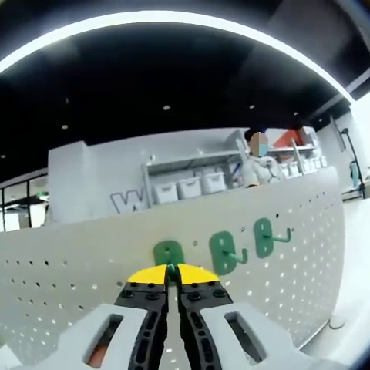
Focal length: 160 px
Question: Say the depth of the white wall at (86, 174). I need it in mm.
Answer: 2319

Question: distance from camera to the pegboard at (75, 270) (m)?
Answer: 0.114

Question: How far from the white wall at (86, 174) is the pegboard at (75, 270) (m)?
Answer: 2.672

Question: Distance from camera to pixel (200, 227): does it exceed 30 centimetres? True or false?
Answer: False

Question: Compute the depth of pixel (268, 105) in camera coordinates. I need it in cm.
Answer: 271.2

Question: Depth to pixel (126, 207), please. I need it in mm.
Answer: 2489

